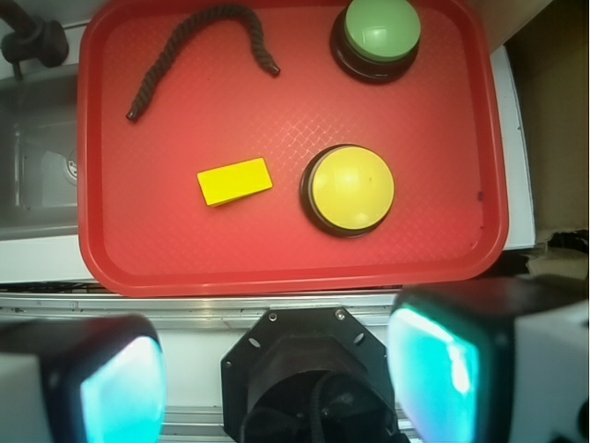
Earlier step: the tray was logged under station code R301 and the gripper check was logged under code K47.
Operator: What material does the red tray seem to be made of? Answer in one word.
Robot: Plastic
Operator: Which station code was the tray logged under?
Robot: The tray was logged under station code R301.
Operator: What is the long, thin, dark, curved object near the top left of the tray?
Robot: It is a short piece of dark rope or cord.
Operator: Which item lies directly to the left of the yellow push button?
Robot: The yellow block
Operator: Say how far the block at pixel [234, 181] is from point [21, 178].
Robot: ~22 cm.
Operator: please estimate depth for point [138, 64]
Robot: ~30 cm.
